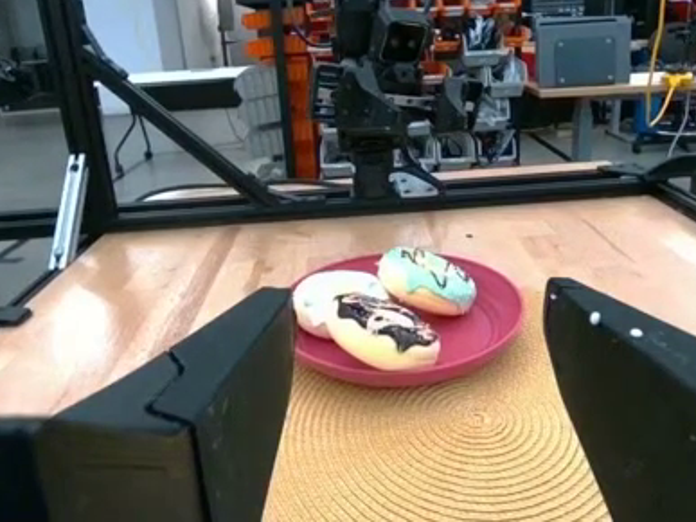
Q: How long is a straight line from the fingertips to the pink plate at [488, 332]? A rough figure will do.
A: Approx. 14 in.
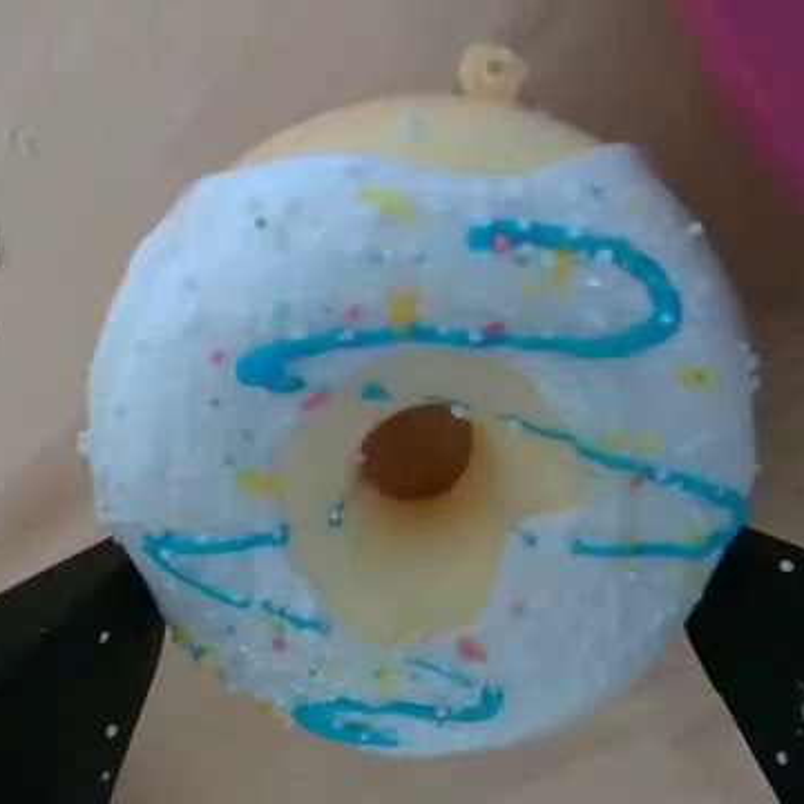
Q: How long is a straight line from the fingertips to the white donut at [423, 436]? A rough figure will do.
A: Approx. 1 in.
